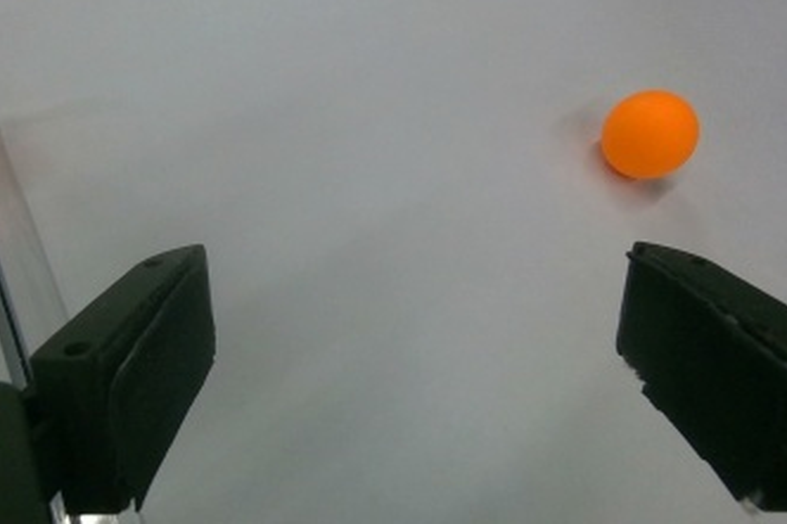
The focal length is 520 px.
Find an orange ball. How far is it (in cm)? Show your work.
Pixel: (653, 124)
Edge pixels: (650, 91), (650, 176)
Size in the image = 176 - 91 = 85 px
Actual size ≈ 3.7 cm
Distance = focal length · actual size / size in the image = 520 · 3.7 / 85 = 22.6 cm
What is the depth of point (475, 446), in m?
0.173
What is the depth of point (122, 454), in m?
0.067
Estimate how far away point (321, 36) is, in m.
0.262
